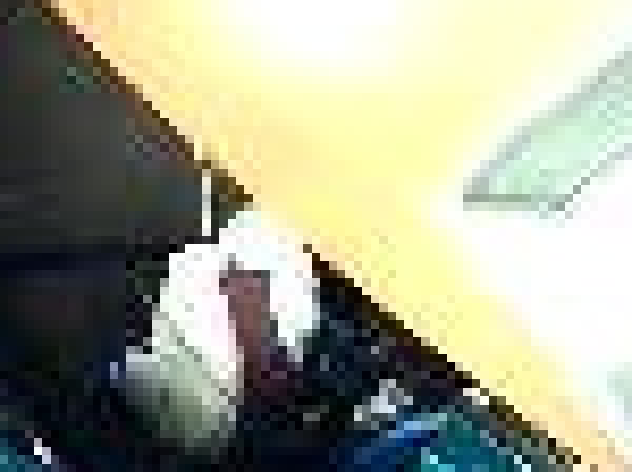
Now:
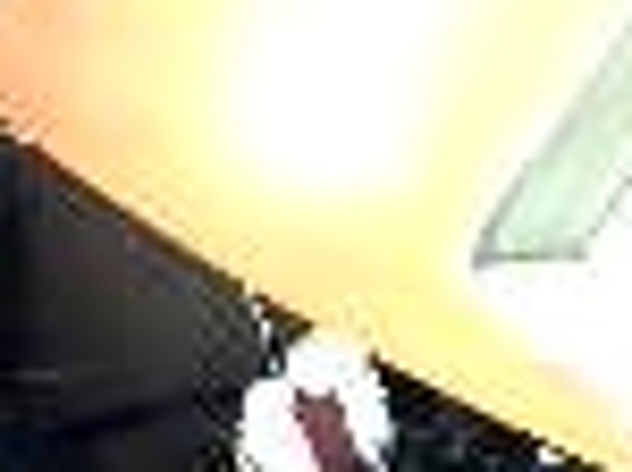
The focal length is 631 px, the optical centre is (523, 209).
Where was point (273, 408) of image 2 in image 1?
[202, 276]
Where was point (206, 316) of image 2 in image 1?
[145, 158]
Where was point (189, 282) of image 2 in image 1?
[134, 119]
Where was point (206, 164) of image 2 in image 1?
[188, 19]
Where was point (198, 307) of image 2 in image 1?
[138, 147]
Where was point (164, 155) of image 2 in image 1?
[145, 1]
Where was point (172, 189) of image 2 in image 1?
[147, 38]
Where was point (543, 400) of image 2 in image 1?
[486, 342]
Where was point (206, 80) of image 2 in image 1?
out of view
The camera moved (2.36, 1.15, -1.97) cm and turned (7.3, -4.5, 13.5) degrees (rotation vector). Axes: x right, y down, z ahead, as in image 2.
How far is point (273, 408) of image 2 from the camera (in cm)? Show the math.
Match in image 1: (202, 276)
Lens distortion: too large to triangulate
Depth by eye ≈ 116.6 cm
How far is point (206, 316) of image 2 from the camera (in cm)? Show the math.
Match in image 1: (145, 158)
Lens distortion: too large to triangulate
Depth by eye ≈ 192.9 cm
